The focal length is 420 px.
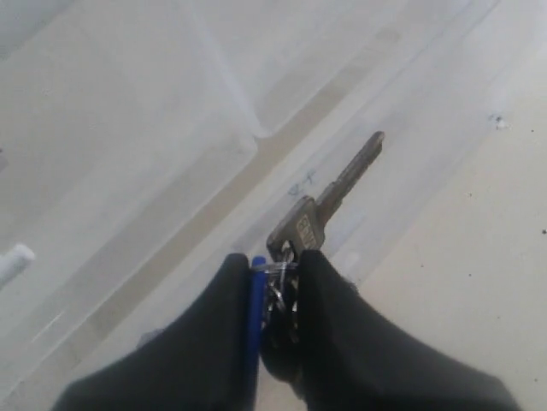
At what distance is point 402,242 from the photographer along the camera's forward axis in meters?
0.277

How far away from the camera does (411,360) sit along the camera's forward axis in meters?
0.068

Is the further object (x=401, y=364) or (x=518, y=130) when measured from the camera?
(x=518, y=130)

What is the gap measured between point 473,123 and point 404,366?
286 millimetres

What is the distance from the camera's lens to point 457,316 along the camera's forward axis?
0.241m

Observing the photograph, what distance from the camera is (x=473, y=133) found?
0.306 m

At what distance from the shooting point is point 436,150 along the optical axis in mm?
309

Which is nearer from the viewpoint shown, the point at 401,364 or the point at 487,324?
the point at 401,364

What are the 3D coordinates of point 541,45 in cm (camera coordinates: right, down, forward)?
(20.9, -10.9, 33.0)

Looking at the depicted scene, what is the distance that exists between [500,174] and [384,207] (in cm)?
7.7

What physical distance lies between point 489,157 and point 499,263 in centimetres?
7.9

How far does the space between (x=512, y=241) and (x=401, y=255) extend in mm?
64

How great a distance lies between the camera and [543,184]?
0.877 ft

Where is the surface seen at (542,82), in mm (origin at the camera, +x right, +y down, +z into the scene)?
(197, -76, 310)

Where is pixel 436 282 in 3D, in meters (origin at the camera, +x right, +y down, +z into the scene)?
(0.099, 0.058, 0.255)

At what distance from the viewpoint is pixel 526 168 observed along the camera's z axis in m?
0.277

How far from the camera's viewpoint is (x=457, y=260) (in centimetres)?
25.9

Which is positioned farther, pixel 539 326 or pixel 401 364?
pixel 539 326

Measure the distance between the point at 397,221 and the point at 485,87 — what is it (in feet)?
0.434

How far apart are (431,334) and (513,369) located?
0.042 m

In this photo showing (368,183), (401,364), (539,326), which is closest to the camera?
(401,364)

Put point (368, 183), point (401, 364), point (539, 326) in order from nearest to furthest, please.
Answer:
point (401, 364) < point (539, 326) < point (368, 183)

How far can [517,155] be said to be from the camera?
0.933ft
